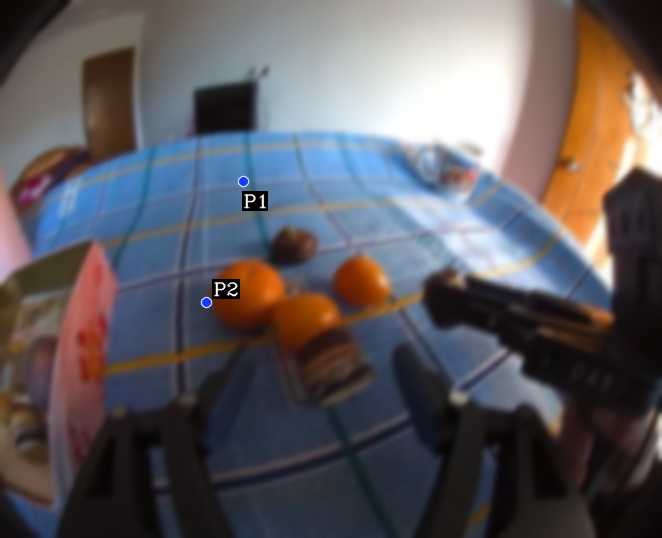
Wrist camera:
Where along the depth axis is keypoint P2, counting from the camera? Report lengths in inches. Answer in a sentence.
The depth of keypoint P2 is 6.5 in.
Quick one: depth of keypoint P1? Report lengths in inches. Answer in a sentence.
In this image, the depth of keypoint P1 is roughly 12.2 in.
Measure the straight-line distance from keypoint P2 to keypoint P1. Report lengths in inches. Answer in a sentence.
The straight-line distance between keypoint P2 and keypoint P1 is 8.3 in.
